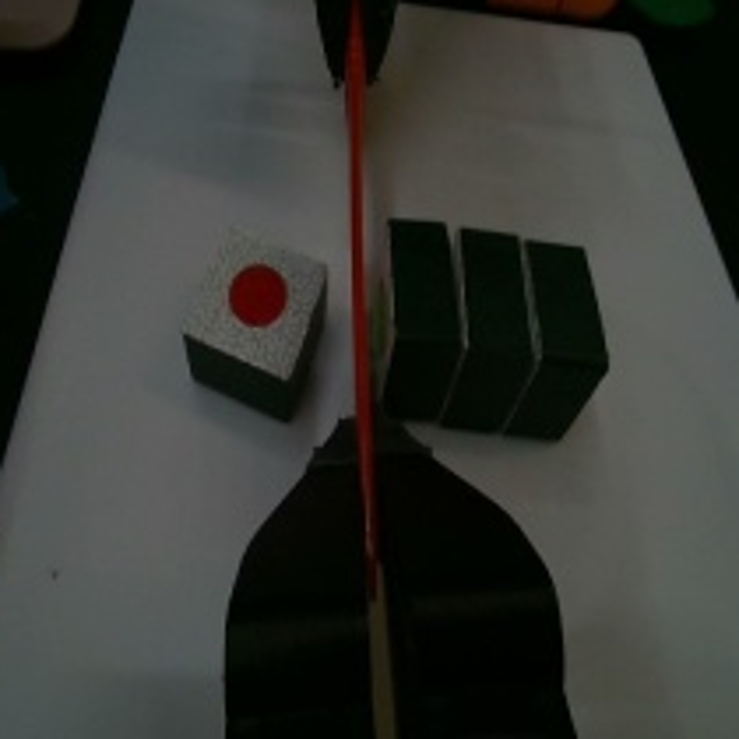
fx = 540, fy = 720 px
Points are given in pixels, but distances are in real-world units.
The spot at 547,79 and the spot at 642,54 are 6.7 cm apart.
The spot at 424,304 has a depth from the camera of 16.4 cm.
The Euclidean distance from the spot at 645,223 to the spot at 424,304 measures 14.6 cm.
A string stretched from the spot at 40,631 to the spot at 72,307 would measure 8.6 cm.
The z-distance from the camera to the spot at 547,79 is 28.6 cm.
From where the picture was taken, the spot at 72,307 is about 19.2 cm away.
